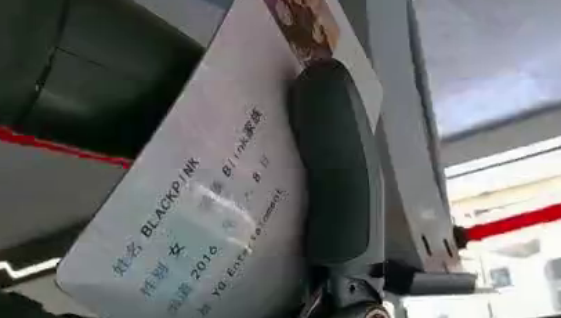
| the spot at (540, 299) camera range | 308 centimetres |
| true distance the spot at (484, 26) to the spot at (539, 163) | 130 centimetres |
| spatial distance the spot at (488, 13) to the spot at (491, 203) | 148 centimetres |
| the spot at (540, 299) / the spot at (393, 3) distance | 228 centimetres |
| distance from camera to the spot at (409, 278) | 109 centimetres |
